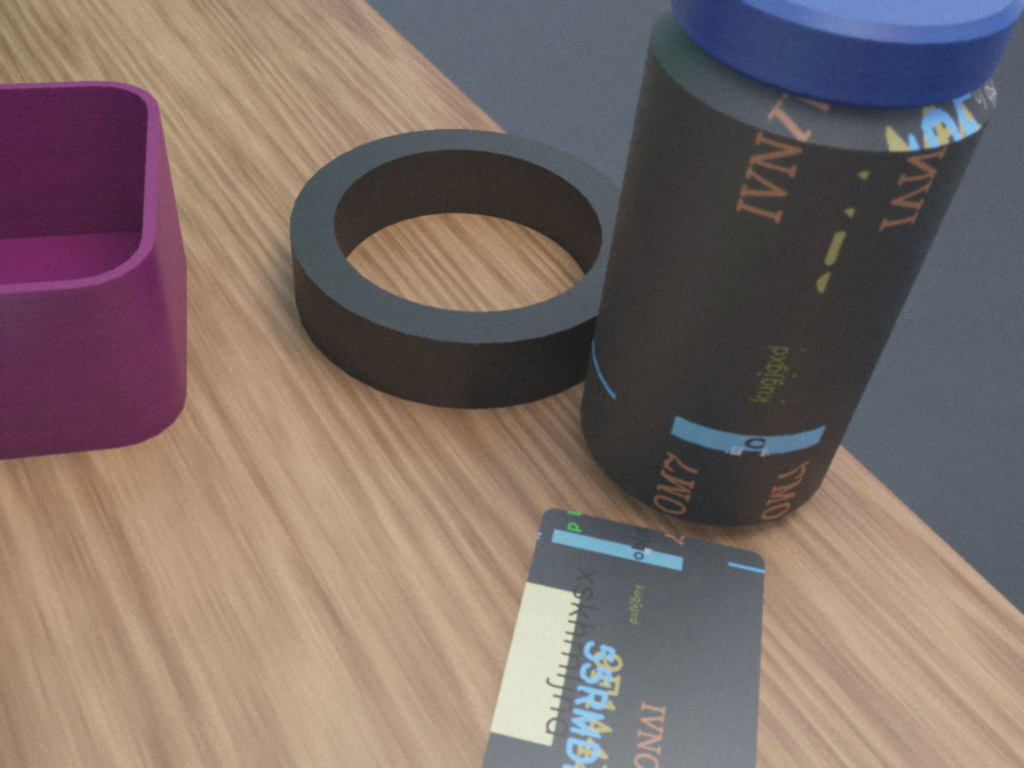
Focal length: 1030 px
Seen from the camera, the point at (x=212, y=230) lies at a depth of 319 mm.
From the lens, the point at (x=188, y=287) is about 300 mm away.
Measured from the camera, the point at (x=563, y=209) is 319 mm away.
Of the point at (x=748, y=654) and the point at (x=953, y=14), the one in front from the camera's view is the point at (x=953, y=14).
